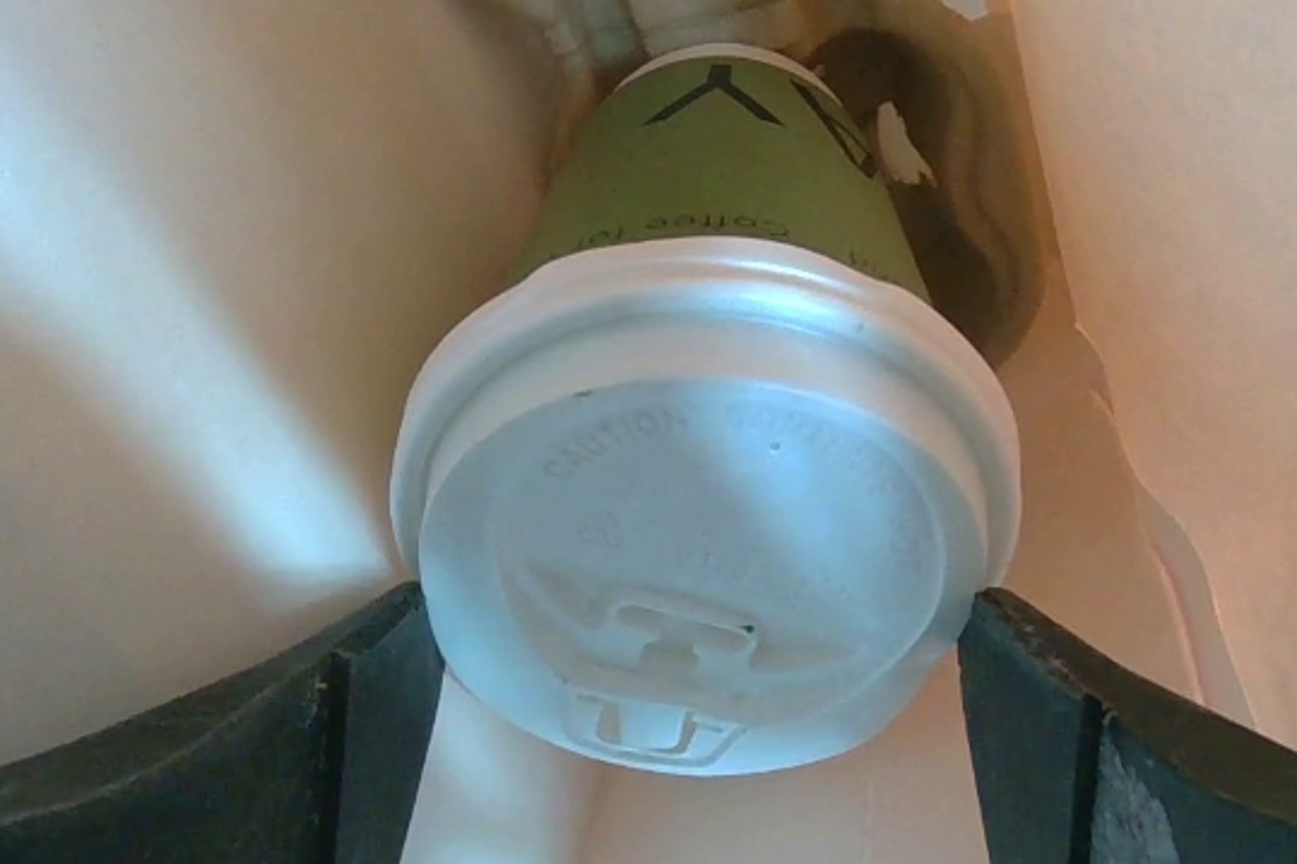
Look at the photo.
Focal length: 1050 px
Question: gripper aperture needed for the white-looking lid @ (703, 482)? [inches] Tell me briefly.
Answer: The width of the white-looking lid @ (703, 482) is 3.0 inches.

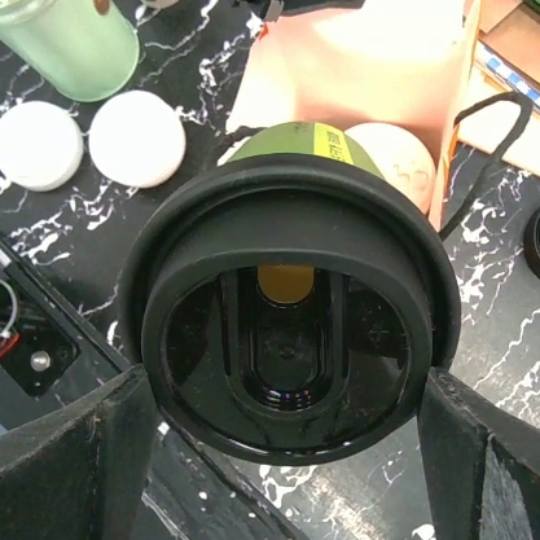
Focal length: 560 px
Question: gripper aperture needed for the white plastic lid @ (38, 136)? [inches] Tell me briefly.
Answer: The width of the white plastic lid @ (38, 136) is 3.5 inches.

